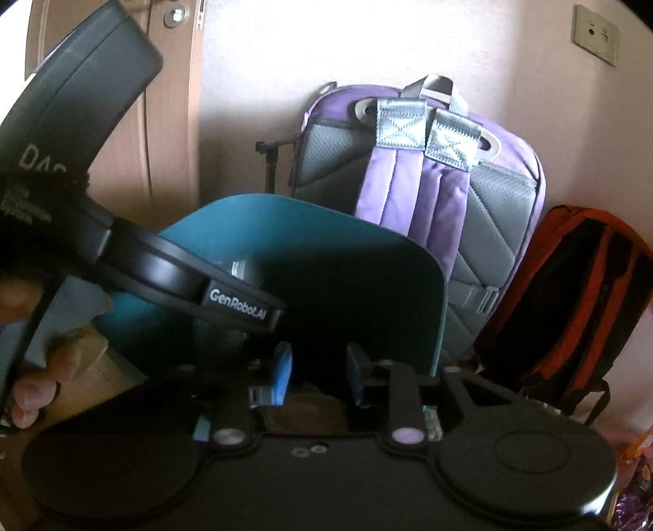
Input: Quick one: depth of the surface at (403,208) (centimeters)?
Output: ~29.8 cm
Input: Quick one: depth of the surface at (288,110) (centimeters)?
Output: ~52.5 cm
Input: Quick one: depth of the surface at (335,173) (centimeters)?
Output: ~33.0 cm
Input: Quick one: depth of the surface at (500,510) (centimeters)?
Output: ~3.2 cm
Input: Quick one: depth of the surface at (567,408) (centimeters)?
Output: ~38.9 cm
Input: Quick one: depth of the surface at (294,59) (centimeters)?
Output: ~45.8 cm
